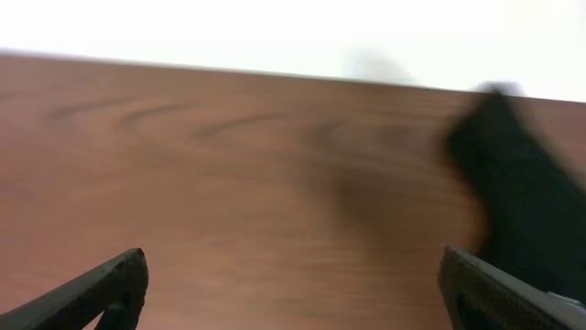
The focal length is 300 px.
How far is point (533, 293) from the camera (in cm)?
6.4
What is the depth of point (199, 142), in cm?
35.5
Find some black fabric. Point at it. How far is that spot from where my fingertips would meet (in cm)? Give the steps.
Where the fingertips would meet: at (289, 272), depth ~ 9.5 cm
Black fabric: at (534, 201), depth ~ 30.2 cm
Ahead = object depth - fingertip depth = 30.2 - 9.5 = 20.7 cm
Right of the fingertips ~ 25.1 cm
Down from the fingertips ~ 0.4 cm
Straight-line distance = sqrt(ahead**2 + right**2 + down**2) = sqrt(20.7**2 + 25.1**2 + 0.4**2) = 32.5 cm
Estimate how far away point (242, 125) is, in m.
0.365
